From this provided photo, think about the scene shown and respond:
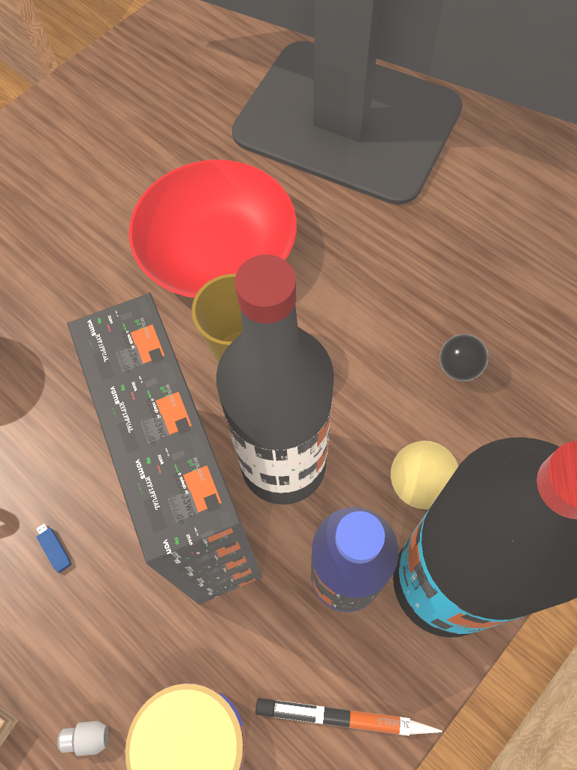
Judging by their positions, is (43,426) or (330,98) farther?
(330,98)

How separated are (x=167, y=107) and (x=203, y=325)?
326mm

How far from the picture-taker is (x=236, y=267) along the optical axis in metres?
0.70

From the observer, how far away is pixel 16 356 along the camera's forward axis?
666 mm

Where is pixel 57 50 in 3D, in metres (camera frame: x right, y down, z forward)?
(-0.698, -1.009, 2.099)

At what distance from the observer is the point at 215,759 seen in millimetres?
494

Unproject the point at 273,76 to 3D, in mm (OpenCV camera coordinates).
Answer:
(-17, -351, 790)

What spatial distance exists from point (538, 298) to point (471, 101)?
25.9 cm

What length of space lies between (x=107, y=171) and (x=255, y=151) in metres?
0.16

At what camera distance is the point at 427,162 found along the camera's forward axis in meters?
0.73

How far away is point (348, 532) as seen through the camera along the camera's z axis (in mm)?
429

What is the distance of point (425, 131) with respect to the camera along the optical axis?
0.75 metres

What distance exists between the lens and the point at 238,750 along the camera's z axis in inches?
19.58

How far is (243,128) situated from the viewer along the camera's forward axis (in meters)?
0.76

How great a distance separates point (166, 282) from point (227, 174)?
0.452 ft

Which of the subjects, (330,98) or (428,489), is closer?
(428,489)

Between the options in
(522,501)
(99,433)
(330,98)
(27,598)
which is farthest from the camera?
(330,98)
